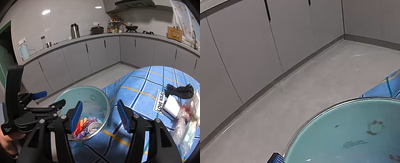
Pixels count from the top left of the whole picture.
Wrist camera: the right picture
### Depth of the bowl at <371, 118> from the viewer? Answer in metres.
0.252 m

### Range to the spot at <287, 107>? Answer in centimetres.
119.9 cm

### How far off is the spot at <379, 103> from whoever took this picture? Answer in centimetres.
23.6 cm

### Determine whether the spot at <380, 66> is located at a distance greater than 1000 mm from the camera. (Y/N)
Y

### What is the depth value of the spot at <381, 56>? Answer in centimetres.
148.9 cm

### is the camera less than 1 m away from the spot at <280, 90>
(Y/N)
N

